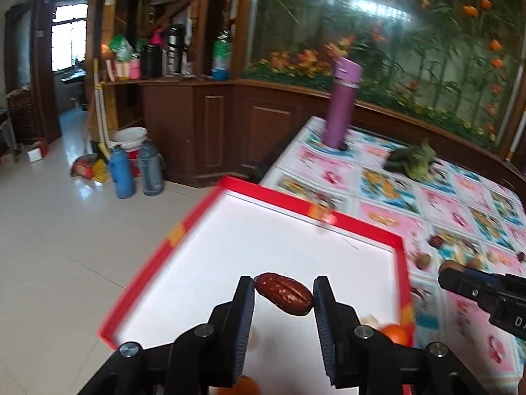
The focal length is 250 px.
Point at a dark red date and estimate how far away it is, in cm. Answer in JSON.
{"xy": [285, 292], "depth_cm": 11.5}
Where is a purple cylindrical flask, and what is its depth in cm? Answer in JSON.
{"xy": [346, 71], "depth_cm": 47.2}
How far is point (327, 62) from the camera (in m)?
1.183
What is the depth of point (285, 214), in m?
0.346
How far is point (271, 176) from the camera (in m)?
0.417
